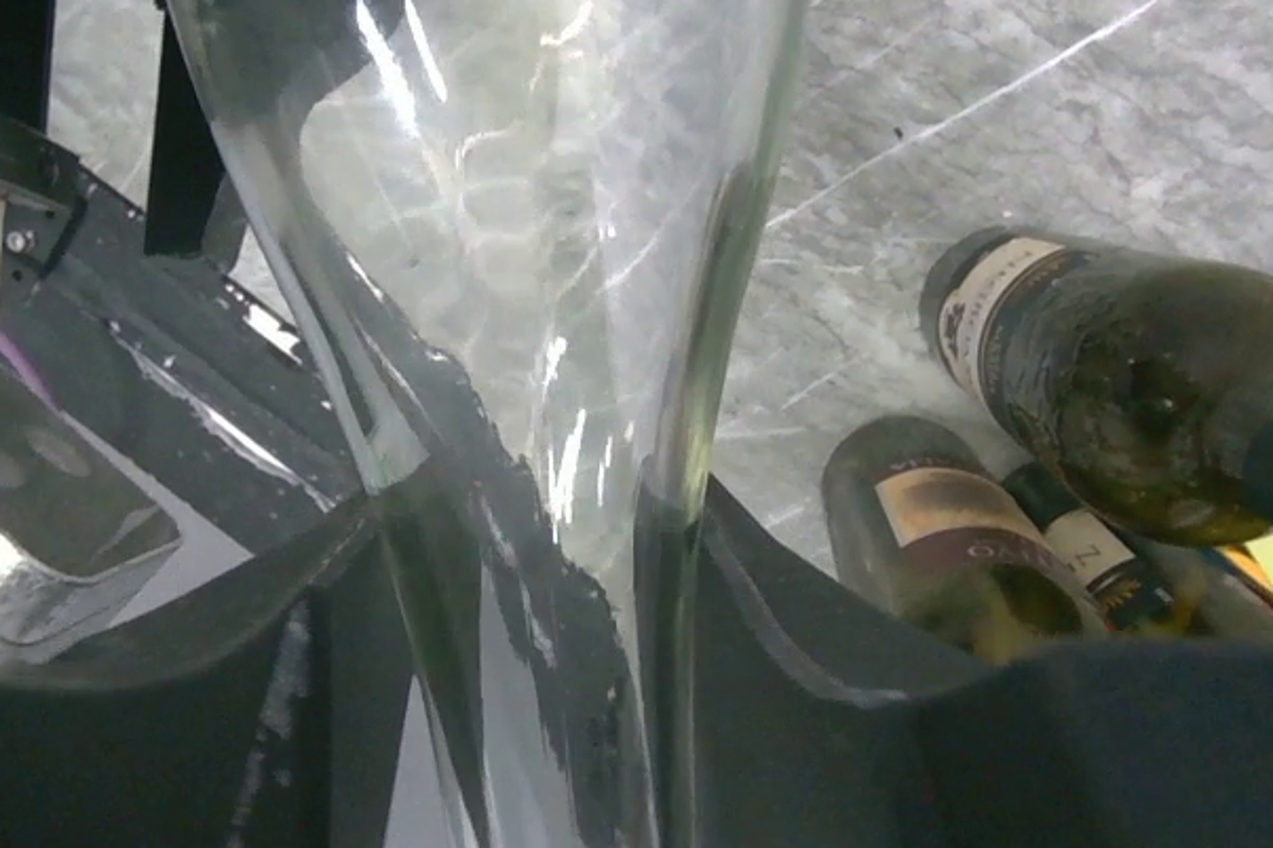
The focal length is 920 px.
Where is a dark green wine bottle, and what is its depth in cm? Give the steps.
Pixel: (1172, 376)
Endpoints: (1166, 540), (1252, 271)
Apparent size = √((1252 - 1166)² + (540 - 271)²) = 282 px
True size ≈ 7.0 cm
Distance from the camera = focal length · true size / apparent size = 920 · 7.0 / 282 = 22.8 cm
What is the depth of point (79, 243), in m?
0.482
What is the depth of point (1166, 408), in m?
0.214
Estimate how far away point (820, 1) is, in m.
0.400
